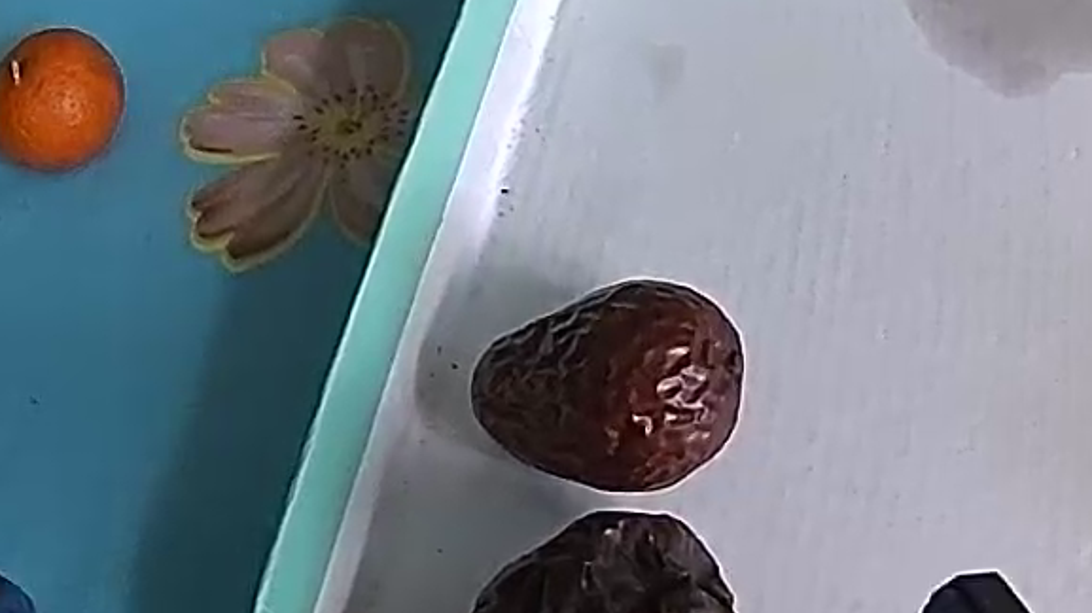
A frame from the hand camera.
Do you know how wide the brown fruit at pixel column 617, row 396 is (m)?
Answer:
~0.042 m
How far from the camera would you say the tray at pixel column 1068, row 165 is (m)?
Answer:
~0.215 m
I'm wondering how far the tray at pixel column 1068, row 165 is from the brown fruit at pixel column 617, row 396. [m]
Answer:
~0.114 m
